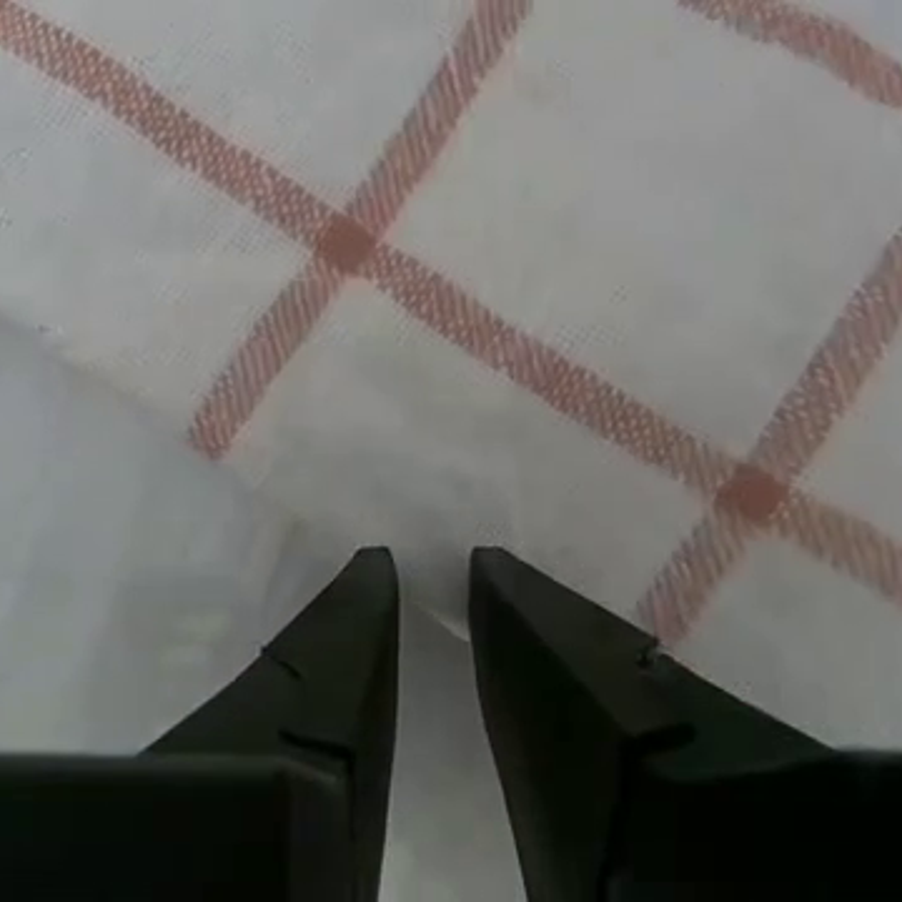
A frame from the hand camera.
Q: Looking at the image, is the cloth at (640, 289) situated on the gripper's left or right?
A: right
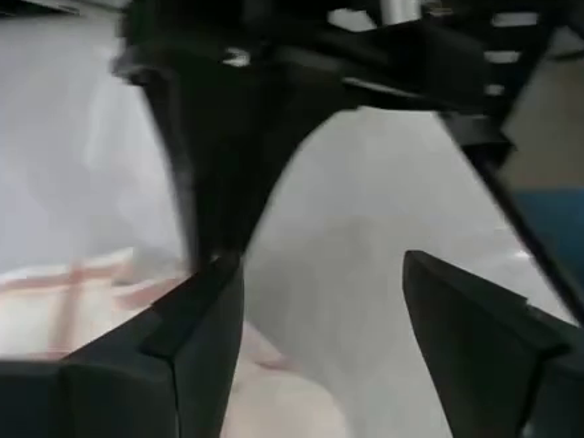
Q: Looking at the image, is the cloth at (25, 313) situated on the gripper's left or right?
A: left
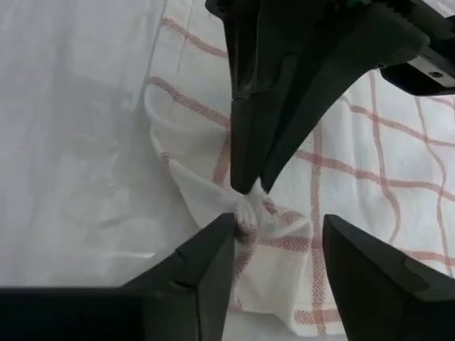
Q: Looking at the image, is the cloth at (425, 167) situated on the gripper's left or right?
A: right
